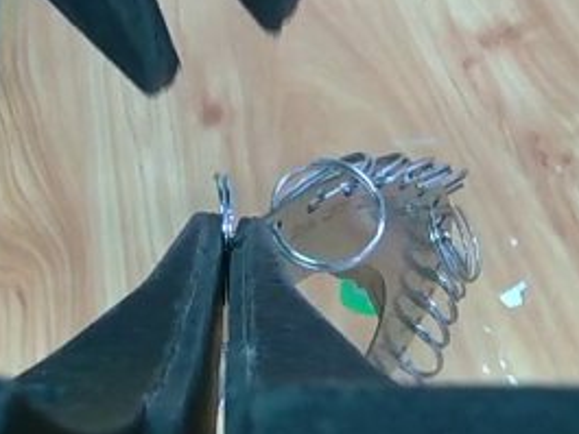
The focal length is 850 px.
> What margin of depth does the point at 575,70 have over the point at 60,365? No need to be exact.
That's about 367 mm.
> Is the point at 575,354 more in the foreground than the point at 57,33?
yes
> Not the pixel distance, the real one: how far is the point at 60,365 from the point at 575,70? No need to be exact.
Close to 417 mm.
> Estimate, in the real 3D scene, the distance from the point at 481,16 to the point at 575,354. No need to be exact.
Estimated: 210 mm.
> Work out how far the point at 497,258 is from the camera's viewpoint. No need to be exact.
Approximately 382 mm.
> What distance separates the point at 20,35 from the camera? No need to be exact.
That's 477 mm.
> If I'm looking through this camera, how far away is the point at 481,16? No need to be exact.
It's 478 mm away.
